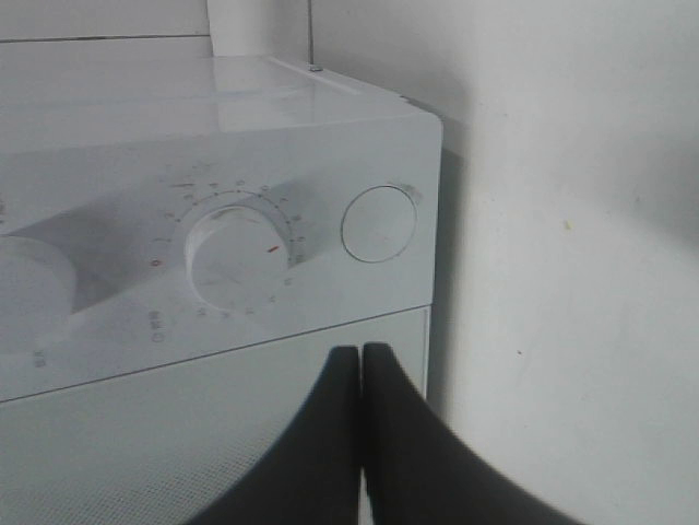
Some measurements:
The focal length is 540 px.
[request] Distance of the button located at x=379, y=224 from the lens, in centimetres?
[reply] about 23.4 cm
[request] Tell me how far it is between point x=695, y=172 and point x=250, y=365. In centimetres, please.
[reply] about 18.0 cm
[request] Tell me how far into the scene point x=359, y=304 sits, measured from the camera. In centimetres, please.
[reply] about 24.7 cm
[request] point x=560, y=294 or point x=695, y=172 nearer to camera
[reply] point x=695, y=172
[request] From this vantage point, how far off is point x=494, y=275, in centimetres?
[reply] about 23.4 cm
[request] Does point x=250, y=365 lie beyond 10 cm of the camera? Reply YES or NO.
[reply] YES
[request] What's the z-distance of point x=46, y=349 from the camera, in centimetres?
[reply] about 20.6 cm
